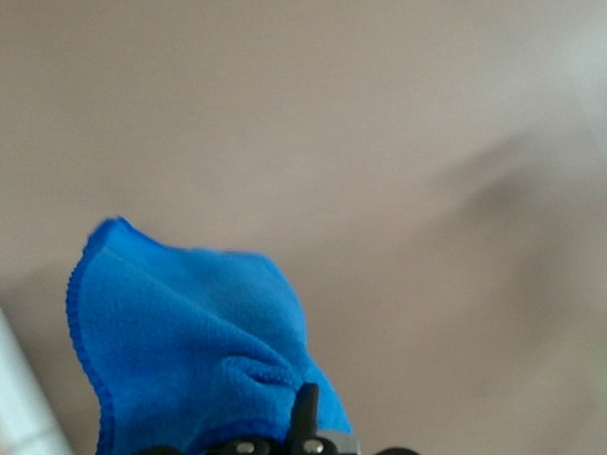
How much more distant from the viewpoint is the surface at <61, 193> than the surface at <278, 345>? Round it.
22 cm

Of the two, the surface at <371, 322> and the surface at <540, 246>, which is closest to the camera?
The surface at <371, 322>

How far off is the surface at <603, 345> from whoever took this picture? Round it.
77 cm

